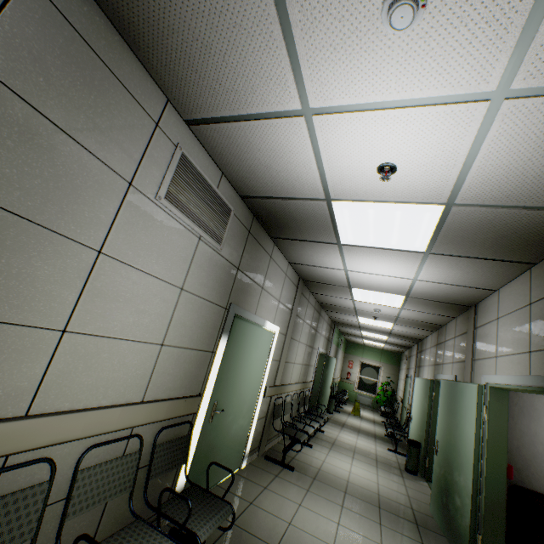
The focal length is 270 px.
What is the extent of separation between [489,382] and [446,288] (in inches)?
51.6

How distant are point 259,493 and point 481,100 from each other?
4540mm

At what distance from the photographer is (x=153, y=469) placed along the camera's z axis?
7.23ft

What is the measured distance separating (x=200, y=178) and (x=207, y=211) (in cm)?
30

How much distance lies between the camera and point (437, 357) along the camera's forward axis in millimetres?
6516

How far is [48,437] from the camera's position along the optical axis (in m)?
1.49

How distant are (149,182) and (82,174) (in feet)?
1.49

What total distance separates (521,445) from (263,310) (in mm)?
3979

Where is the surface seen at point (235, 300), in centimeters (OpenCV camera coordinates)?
(-44, 34, 326)

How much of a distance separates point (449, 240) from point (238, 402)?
3.22 m

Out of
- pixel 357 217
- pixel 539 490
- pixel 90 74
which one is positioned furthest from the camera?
pixel 539 490

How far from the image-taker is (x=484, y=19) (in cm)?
111

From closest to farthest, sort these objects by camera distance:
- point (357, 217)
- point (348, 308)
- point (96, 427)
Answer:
point (96, 427) → point (357, 217) → point (348, 308)

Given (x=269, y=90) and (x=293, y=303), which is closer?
(x=269, y=90)

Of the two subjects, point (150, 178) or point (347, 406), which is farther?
point (347, 406)

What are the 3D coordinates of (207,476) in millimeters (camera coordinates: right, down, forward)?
(-602, 1917, 2551)

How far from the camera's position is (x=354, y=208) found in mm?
2650

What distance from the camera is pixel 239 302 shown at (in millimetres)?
3363

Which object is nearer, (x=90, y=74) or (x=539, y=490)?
(x=90, y=74)

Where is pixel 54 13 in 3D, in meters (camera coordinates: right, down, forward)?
(-1.03, -1.23, 1.29)

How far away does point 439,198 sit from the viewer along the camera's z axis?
220 cm

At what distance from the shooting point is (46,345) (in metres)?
1.46

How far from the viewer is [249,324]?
3682 mm
